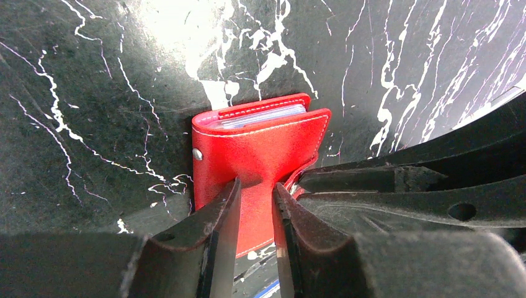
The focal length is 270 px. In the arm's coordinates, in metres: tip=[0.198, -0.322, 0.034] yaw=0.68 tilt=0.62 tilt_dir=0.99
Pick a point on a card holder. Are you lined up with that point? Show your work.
Card holder: at (260, 152)
Spot straight below the gripper: (251, 180)
Gap right in the image ≈ 0.006 m
Gap up in the image ≈ 0.018 m
Image right, in the arm's axes = (cos(yaw), sin(yaw)) = (cos(0.68), sin(0.68)) = (0.778, 0.629)
Image up, in the arm's axes = (-sin(yaw), cos(yaw)) = (-0.629, 0.778)
Move = gap right · image right + gap up · image up = 0.006 · (0.778, 0.629) + 0.018 · (-0.629, 0.778) = (-0.007, 0.018) m
Target = tip + move = (0.198, -0.322) + (-0.007, 0.018) = (0.191, -0.304) m
Length of the move = √((-0.007)² + 0.018²) = 0.019 m
Lined up (within 0.02 m)? 0.019 < 0.02, so yes
